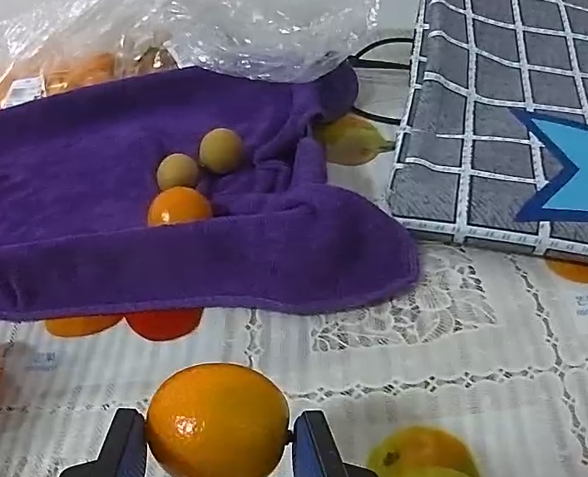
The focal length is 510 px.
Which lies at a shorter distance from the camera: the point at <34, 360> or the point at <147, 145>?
point at <34, 360>

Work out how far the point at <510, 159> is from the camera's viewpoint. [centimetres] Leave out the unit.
26

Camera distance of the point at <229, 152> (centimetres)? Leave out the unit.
30

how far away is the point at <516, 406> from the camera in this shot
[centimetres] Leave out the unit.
17

